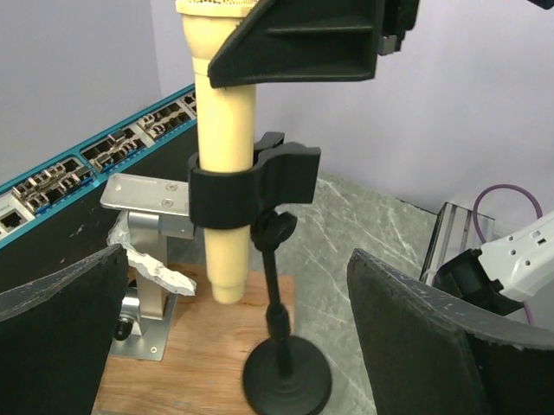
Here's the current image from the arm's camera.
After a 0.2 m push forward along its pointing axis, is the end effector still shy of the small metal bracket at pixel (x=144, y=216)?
No
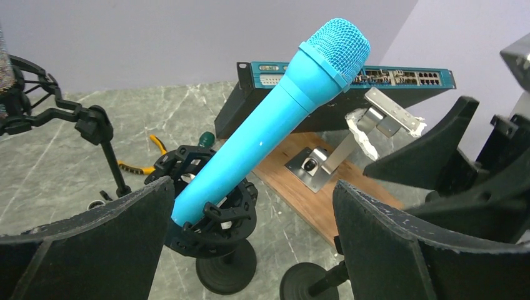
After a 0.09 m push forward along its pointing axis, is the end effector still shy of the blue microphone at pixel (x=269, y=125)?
No
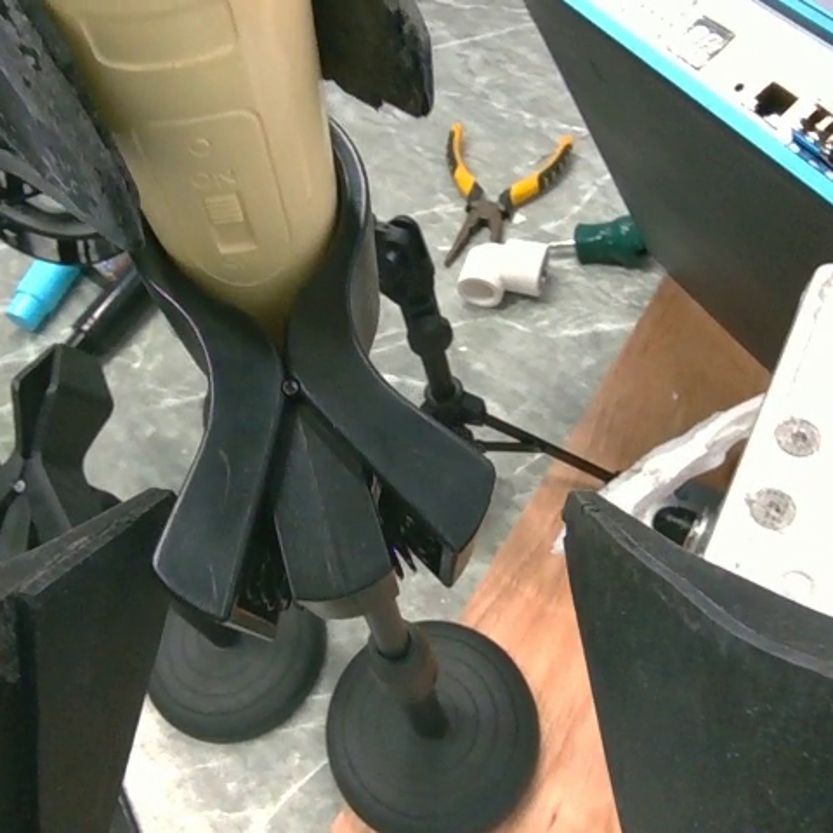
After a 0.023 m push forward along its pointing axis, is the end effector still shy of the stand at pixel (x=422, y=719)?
Yes
